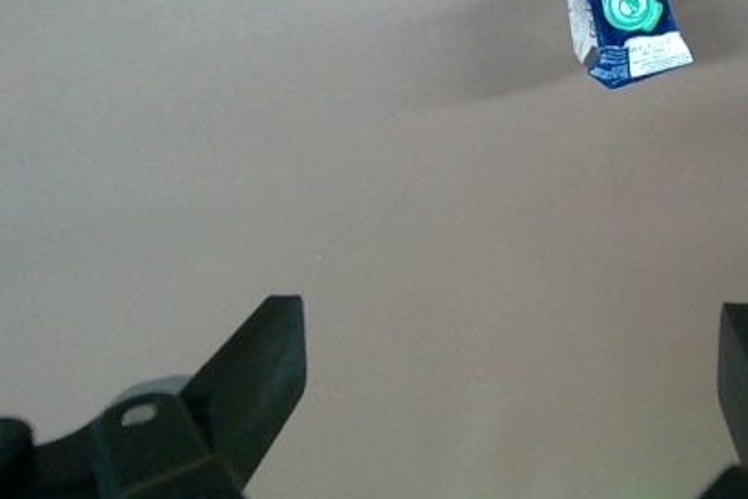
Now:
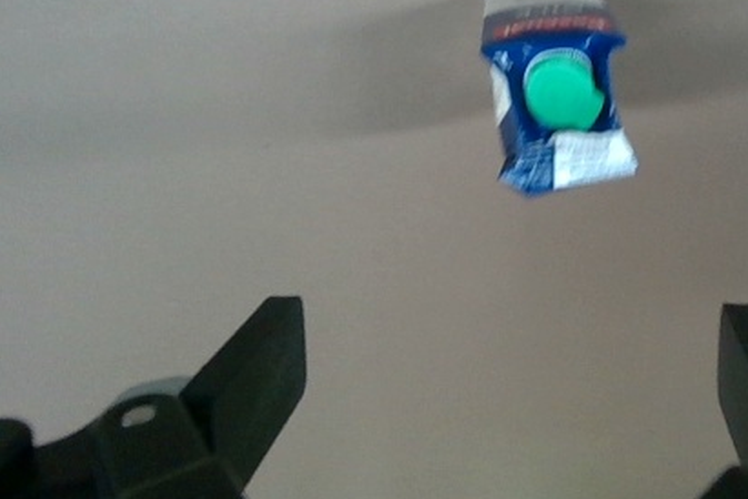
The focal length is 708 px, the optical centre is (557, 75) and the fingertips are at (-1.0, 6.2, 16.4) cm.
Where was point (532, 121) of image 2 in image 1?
[609, 28]
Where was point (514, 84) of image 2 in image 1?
[594, 3]
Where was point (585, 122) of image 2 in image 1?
[649, 25]
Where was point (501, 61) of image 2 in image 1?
out of view
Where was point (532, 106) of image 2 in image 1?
[609, 16]
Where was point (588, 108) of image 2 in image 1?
[651, 13]
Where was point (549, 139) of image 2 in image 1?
[623, 43]
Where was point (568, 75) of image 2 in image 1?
out of view
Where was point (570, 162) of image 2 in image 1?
[641, 60]
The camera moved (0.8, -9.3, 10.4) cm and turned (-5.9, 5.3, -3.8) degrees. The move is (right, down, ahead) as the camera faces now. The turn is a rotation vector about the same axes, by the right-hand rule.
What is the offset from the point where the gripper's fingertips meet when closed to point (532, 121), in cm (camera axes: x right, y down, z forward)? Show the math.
In image 1: (609, 28)
Lens distortion: small
Corrected for the turn = (609, 28) rotated by (5.9, -5.3, 3.8) degrees = (549, -44)
Parallax in y = -44 - 121 = -165 px
Pixels from centre = -44 - 75 = -119 px
Depth = (focal length · move down - pixels from centre · move ahead) / parallax = (708 · (-9.3) - (-119) · 10.4) / (-165) = (-6584.4 - (-1237.6)) / (-165) = -5346.8 / (-165) = 32.4 cm
Right of the camera = (x - centre x) · depth / focal length = (532 - 557) · 32.4 / 708 = -1.1 cm
Down from the camera = (y - centre y) · depth / focal length = (121 - 75) · 32.4 / 708 = 2.1 cm
From the fingertips = (right, down, depth) - fingertips = (-1.1, 2.1, 32.4) - (-1.0, 6.2, 16.4) = (-0.1, -4.1, 16.0) cm
Between the fingers? no
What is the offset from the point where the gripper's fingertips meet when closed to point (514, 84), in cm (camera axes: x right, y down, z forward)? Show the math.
In image 1: (594, 3)
Lens distortion: small
Corrected for the turn = (594, 3) rotated by (5.9, -5.3, 3.8) degrees = (536, -71)
Parallax in y = -71 - 84 = -155 px
Pixels from centre = -71 - 75 = -146 px
Depth = (focal length · move down - pixels from centre · move ahead) / parallax = (708 · (-9.3) - (-146) · 10.4) / (-155) = (-6584.4 - (-1518.4)) / (-155) = -5066 / (-155) = 32.7 cm
Right of the camera = (x - centre x) · depth / focal length = (514 - 557) · 32.7 / 708 = -2.0 cm
Down from the camera = (y - centre y) · depth / focal length = (84 - 75) · 32.7 / 708 = 0.4 cm
From the fingertips = (right, down, depth) - fingertips = (-2.0, 0.4, 32.7) - (-1.0, 6.2, 16.4) = (-1.0, -5.8, 16.3) cm
Between the fingers? no
